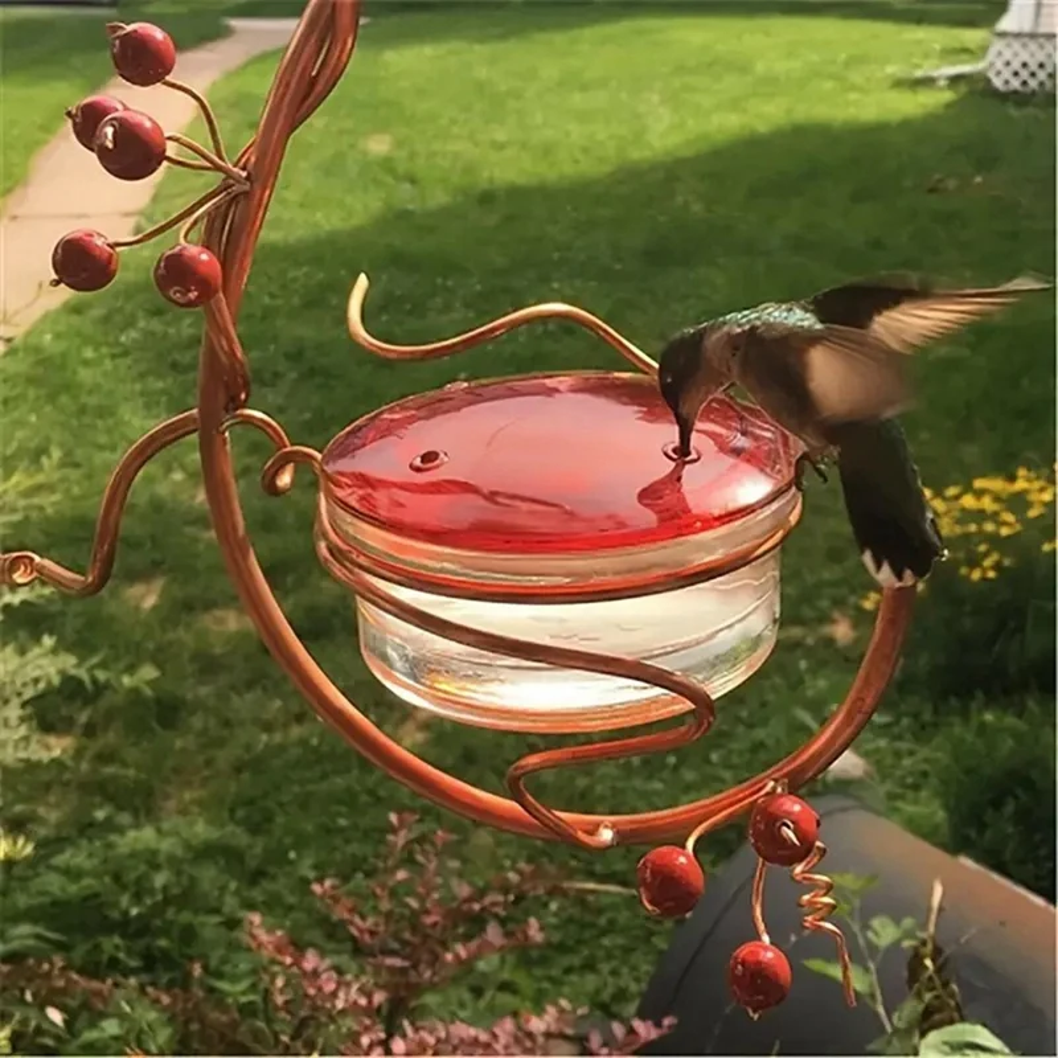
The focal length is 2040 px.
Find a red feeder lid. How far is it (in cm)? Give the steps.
Position in the image: (553, 471)
Edges: (327, 475), (791, 471)
Apparent span = sqrt((791 - 327)^2 + (475 - 471)^2) = 464 px
Real span ≈ 12.5 cm
Depth = focal length * real span / apparent span = 2040 * 12.5 / 464 = 55.0 cm
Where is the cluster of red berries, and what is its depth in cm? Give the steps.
Position in the image: (131, 160)
Edges: (123, 25), (163, 295)
Apparent span = sqrt((163 - 123)^2 + (295 - 25)^2) = 273 px
Real span ≈ 6.7 cm
Depth = focal length * real span / apparent span = 2040 * 6.7 / 273 = 50.1 cm
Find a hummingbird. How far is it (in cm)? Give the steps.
Position in the image: (837, 396)
Edges: (739, 311), (946, 549)
Apparent span = sqrt((946 - 739)^2 + (549 - 311)^2) = 315 px
Real span ≈ 8.0 cm
Depth = focal length * real span / apparent span = 2040 * 8.0 / 315 = 51.8 cm
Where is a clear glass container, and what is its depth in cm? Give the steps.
Position in the image: (562, 544)
Edges: (336, 532), (776, 552)
Apparent span = sqrt((776 - 336)^2 + (552 - 532)^2) = 440 px
Real span ≈ 11.8 cm
Depth = focal length * real span / apparent span = 2040 * 11.8 / 440 = 54.7 cm
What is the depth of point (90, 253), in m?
0.516
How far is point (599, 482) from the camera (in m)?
0.541
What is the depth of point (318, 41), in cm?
50.5
